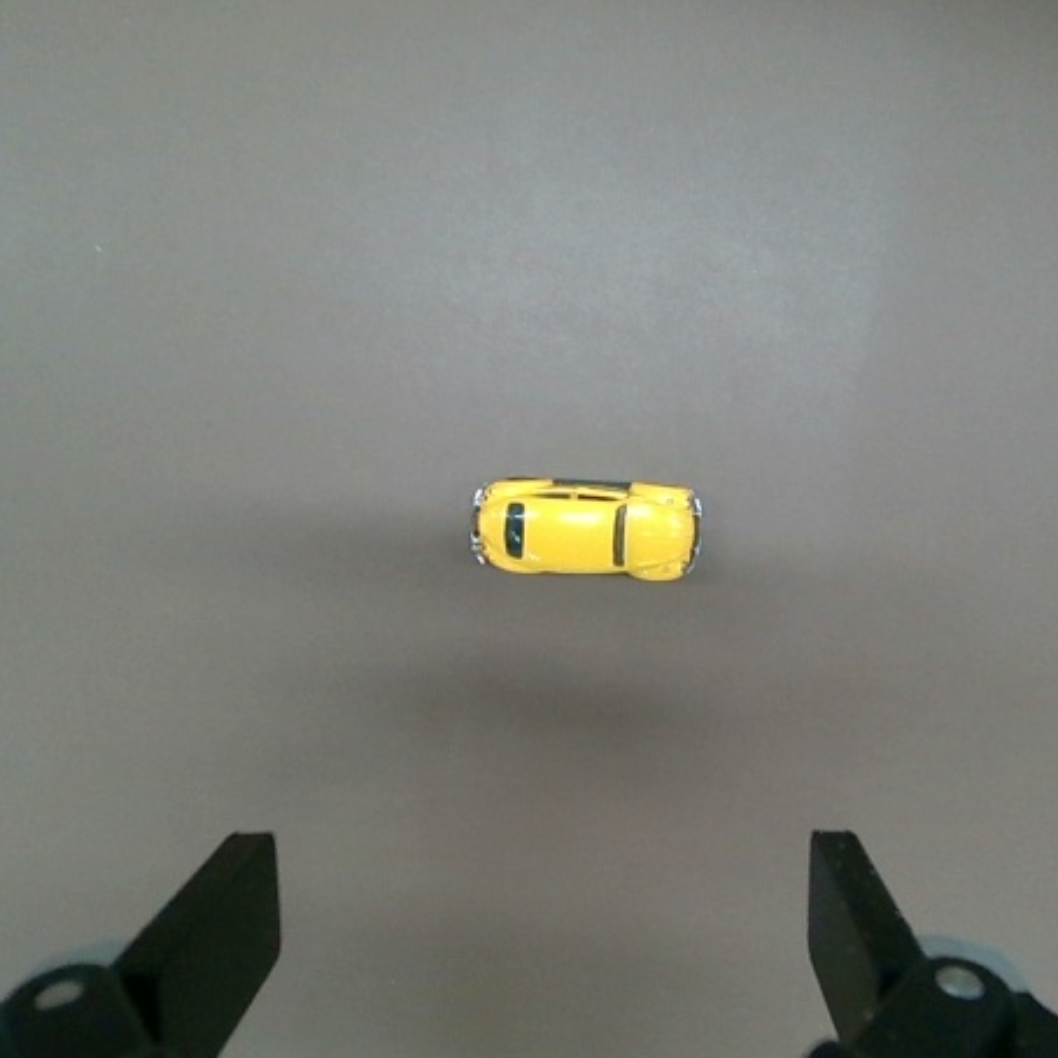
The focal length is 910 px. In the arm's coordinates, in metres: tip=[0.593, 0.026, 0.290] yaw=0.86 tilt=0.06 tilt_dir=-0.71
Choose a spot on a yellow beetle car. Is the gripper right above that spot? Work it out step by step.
Yellow beetle car: pixel (532, 523)
Spot straight below the gripper: (581, 558)
Gap right in the image ≈ -0.021 m
Gap up in the image ≈ 0.017 m
Image right, in the arm's axes = (cos(yaw), sin(yaw)) = (cos(0.86), sin(0.86)) = (0.652, 0.758)
Image up, in the arm's axes = (-sin(yaw), cos(yaw)) = (-0.758, 0.652)
Move = gap right · image right + gap up · image up = -0.021 · (0.652, 0.758) + 0.017 · (-0.758, 0.652) = (-0.027, -0.005) m
Target = tip + move = (0.593, 0.026) + (-0.027, -0.005) = (0.566, 0.021) m
Length of the move = √((-0.027)² + (-0.005)²) = 0.027 m
Lined up (within 0.02 m)? 0.027 ≥ 0.02, so no
